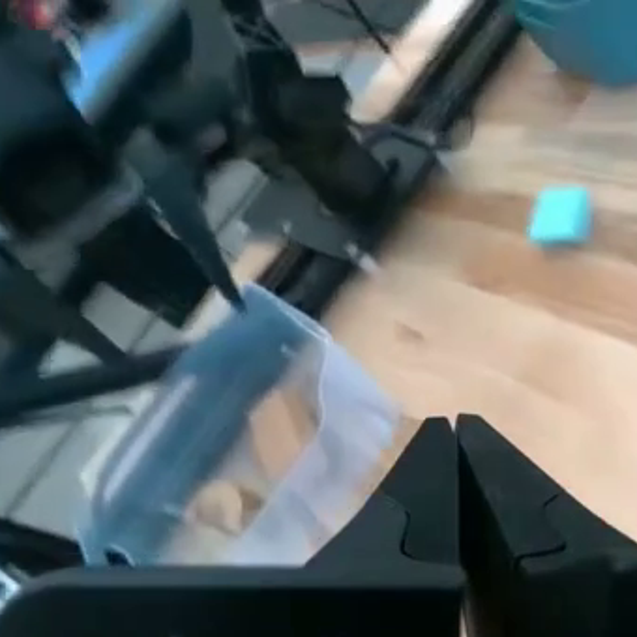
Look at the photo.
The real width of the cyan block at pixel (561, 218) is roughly 33 millimetres.
